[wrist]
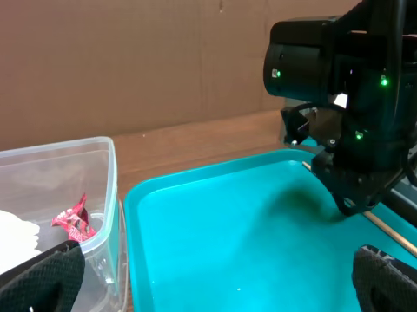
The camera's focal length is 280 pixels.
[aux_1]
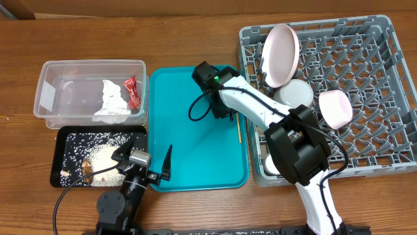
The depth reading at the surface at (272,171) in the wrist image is 43.3 cm.
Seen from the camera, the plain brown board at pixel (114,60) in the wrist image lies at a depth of 53.2 cm.
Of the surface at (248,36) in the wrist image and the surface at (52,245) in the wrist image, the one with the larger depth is the surface at (248,36) in the wrist image.
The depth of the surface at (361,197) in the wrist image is 24.8 cm.
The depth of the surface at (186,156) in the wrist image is 50.1 cm.
